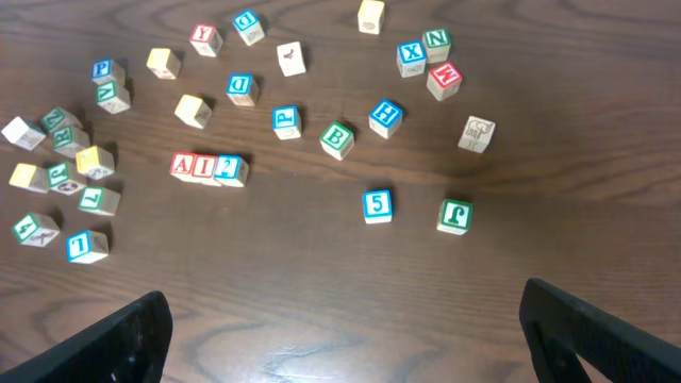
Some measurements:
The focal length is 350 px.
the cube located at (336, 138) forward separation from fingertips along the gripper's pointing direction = 330 millimetres
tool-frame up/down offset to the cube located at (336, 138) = 45 millimetres down
